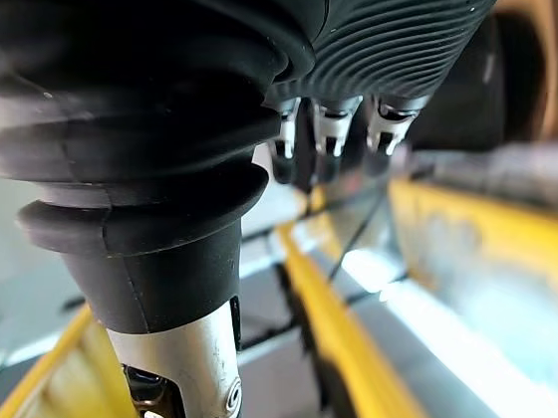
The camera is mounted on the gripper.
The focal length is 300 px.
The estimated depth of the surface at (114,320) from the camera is 3.0 inches.
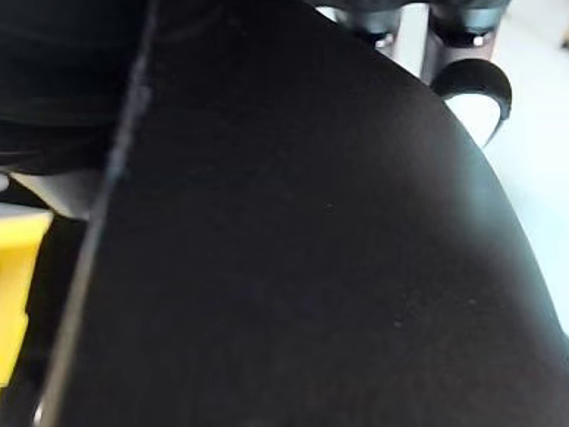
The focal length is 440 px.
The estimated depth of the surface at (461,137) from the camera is 2.5 inches.
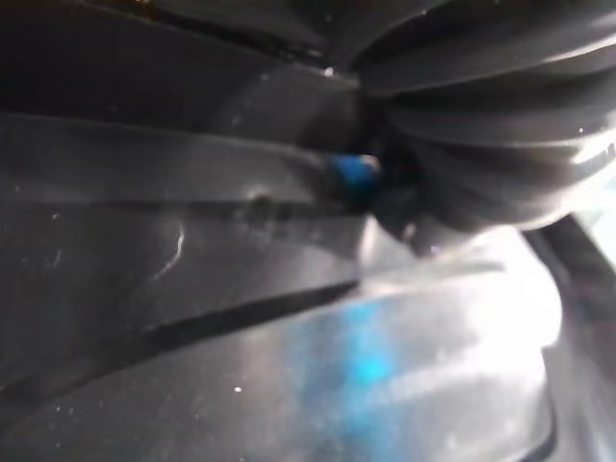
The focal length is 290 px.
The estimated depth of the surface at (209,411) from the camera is 3.1 inches.
